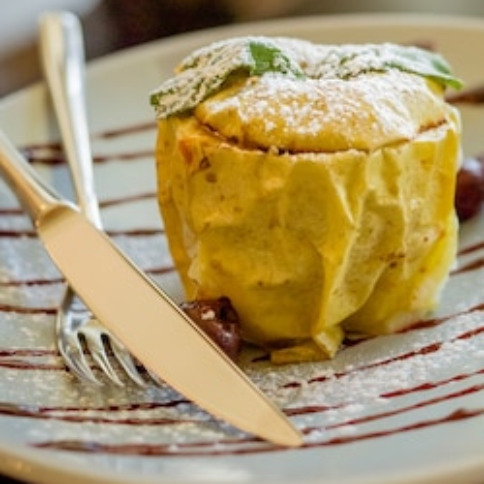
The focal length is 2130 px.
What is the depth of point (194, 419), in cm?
55.5
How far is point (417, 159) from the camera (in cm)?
61.6
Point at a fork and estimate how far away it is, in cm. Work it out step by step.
Pixel: (78, 159)
Edges: (59, 12), (97, 380)
Span in pixels = √((97 − 59)² + (380 − 12)²) = 370 px
True span ≈ 11.9 cm
Distance = focal length × true span ÷ span in pixels = 2130 × 11.9 ÷ 370 = 68.5 cm
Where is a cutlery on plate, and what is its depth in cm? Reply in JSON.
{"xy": [109, 270], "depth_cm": 60.5}
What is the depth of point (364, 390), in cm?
58.0
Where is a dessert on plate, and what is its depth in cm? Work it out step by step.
Pixel: (310, 184)
Edges: (233, 41), (388, 332)
Span in pixels = √((388 − 233)² + (332 − 41)²) = 330 px
True span ≈ 9.5 cm
Distance = focal length × true span ÷ span in pixels = 2130 × 9.5 ÷ 330 = 61.3 cm
